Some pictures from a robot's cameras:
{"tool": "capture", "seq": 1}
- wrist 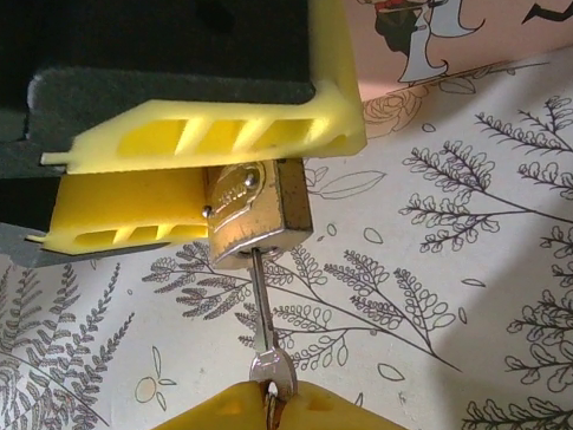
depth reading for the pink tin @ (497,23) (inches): 4.9
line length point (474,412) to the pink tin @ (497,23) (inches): 3.8
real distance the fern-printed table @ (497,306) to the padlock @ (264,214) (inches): 2.1
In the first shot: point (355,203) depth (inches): 5.3
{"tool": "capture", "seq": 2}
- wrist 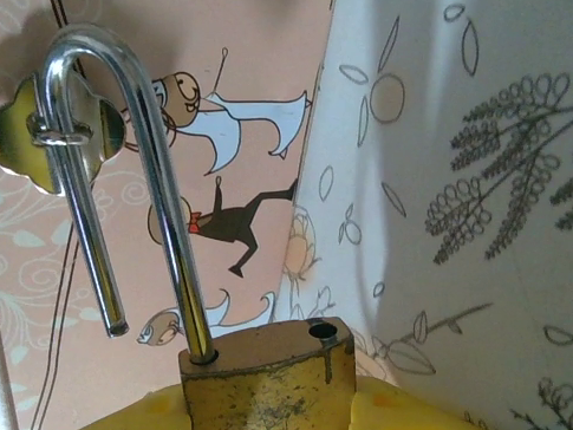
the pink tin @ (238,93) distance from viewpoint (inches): 4.3
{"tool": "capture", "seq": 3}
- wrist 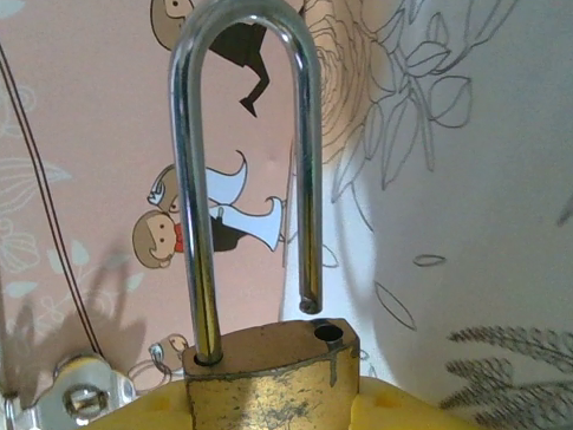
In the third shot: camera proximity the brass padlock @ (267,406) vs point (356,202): brass padlock @ (267,406)
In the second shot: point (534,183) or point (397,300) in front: point (534,183)
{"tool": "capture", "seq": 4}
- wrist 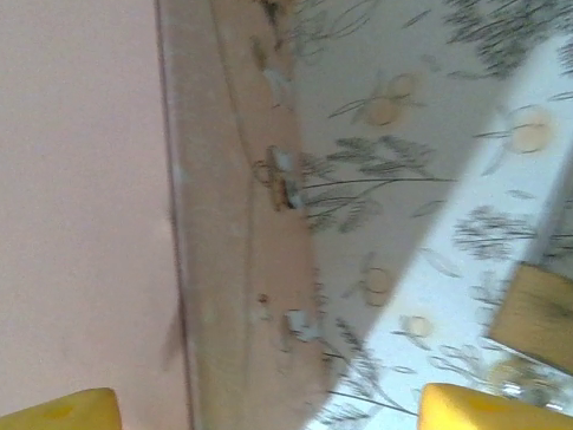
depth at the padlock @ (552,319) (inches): 5.5
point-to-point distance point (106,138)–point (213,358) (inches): 2.1
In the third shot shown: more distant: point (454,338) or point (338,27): point (338,27)
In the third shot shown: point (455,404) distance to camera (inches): 3.2
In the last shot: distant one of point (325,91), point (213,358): point (325,91)
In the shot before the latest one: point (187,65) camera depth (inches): 2.9
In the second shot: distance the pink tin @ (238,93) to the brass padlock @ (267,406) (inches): 2.8
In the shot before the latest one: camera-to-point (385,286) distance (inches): 3.8
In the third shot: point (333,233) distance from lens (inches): 4.3
